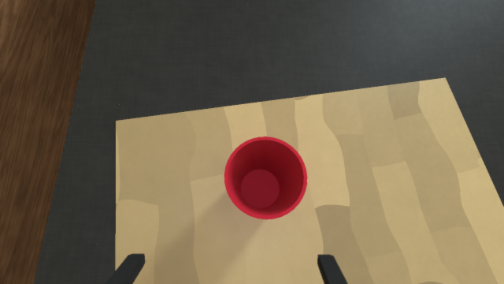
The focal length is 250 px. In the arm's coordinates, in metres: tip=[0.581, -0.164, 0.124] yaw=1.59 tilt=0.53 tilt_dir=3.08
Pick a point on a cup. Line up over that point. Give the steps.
Cup: pixel (265, 177)
Spot straight below the gripper: (237, 238)
Offset right in the picture ≈ 0.031 m
Offset up in the picture ≈ 0.064 m
Picture right, in the arm's axes = (cos(yaw), sin(yaw)) = (cos(1.59), sin(1.59)) = (-0.019, 1.000)
Picture up, in the arm's axes = (-sin(yaw), cos(yaw)) = (-1.000, -0.019)
Move = offset right × picture right + offset up × picture up = 0.031 × (-0.019, 1.000) + 0.064 × (-1.000, -0.019) = (-0.065, 0.030) m
New position = tip + move = (0.581, -0.164) + (-0.065, 0.030) = (0.516, -0.134) m
Distance to move = √((-0.065)² + 0.030²) = 0.072 m
Lined up to begin with (within 0.02 m)? 0.072 ≥ 0.02, so no
